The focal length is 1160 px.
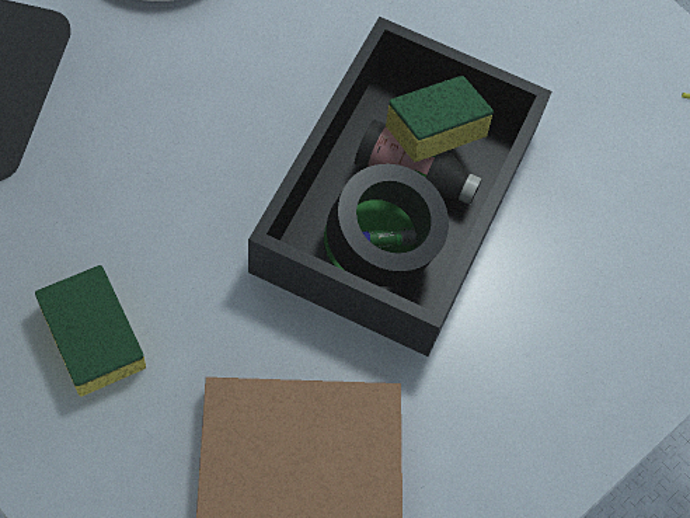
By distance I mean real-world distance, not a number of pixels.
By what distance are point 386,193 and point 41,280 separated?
1.158ft

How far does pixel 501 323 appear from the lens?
3.838 feet

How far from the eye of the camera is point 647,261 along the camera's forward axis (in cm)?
121.3

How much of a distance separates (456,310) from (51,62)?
51.0cm

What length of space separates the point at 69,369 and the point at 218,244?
202 millimetres

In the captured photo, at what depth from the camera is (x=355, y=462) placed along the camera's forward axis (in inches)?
41.89

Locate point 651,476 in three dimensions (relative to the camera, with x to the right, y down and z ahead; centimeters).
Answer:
(50.0, 35.5, 188.4)

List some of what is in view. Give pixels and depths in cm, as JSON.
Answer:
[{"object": "sponge", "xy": [90, 330], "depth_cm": 109.6}, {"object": "marker", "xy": [391, 237], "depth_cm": 117.5}]

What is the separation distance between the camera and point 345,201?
3.665 feet

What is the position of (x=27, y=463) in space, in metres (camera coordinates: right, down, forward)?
(-0.292, 0.188, 1.072)

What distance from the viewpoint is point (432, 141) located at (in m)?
1.16

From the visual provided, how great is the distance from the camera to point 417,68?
4.125ft

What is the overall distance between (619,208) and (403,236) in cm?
24.5

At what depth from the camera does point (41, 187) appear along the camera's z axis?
1.20 metres

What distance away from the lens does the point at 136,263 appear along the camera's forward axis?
3.834ft
